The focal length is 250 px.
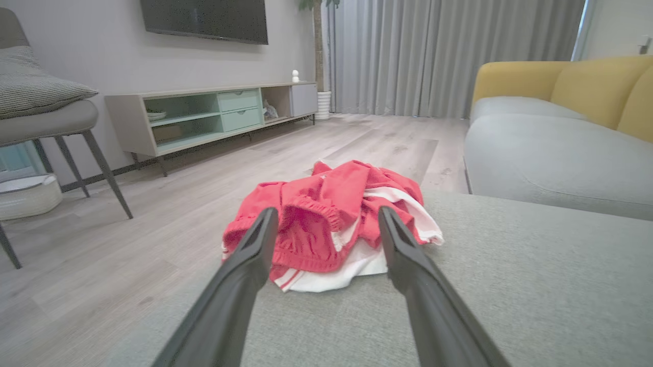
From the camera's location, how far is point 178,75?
1.878 meters

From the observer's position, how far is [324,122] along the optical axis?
128.86 inches

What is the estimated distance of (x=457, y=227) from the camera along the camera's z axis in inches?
12.71

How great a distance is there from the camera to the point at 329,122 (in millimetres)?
3261

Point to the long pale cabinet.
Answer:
(125, 125)

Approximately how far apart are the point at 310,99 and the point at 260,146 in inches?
40.73

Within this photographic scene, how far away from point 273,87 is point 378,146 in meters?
1.327

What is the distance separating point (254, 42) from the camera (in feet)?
7.786

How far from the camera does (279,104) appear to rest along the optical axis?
268.1 cm

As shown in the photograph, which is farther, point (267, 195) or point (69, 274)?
point (69, 274)

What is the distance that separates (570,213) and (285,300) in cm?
42.1

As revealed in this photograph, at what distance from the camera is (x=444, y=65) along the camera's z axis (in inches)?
125.90

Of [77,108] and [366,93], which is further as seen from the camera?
[366,93]

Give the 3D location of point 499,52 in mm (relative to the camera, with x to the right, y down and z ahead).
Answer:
(2072, -1706, 2895)

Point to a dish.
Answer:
[155,115]

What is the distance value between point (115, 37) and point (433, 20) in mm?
3324

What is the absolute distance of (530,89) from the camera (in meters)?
2.220

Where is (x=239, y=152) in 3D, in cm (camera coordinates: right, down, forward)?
(-73.8, -35.9, 209.9)

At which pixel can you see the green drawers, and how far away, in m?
[237, 104], 2.004 m

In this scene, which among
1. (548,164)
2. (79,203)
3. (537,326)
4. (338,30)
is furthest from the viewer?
(338,30)
